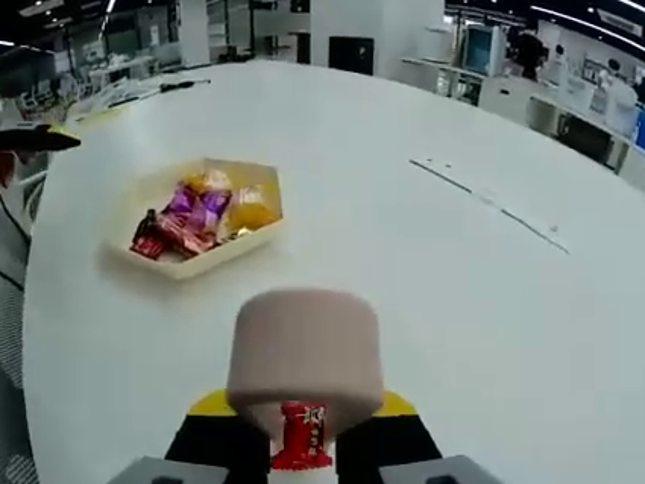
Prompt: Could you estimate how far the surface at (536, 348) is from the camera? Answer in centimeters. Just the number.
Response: 22.3

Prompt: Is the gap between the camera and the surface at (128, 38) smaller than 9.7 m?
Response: yes

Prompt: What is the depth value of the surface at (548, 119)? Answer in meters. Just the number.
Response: 2.139

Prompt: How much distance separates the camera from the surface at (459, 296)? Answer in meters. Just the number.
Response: 0.272

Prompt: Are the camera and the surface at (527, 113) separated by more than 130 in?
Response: no

